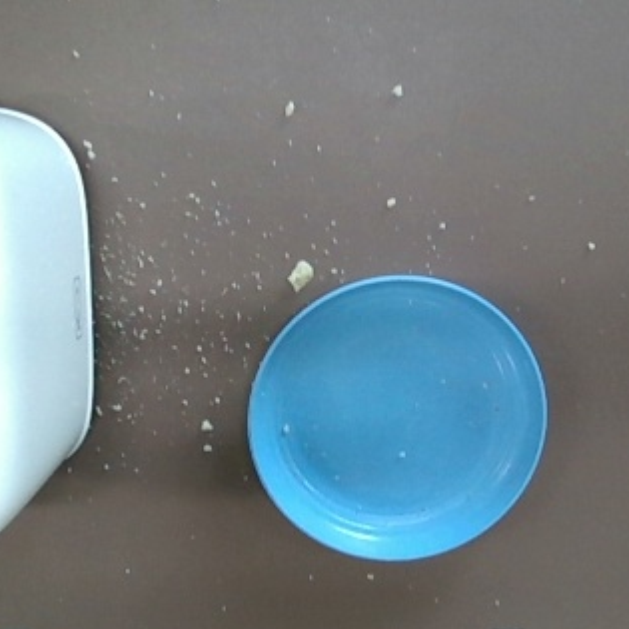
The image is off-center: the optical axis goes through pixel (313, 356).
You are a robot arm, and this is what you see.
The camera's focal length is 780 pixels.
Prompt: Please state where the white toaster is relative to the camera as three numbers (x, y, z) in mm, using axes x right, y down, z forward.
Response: (-143, -42, 364)

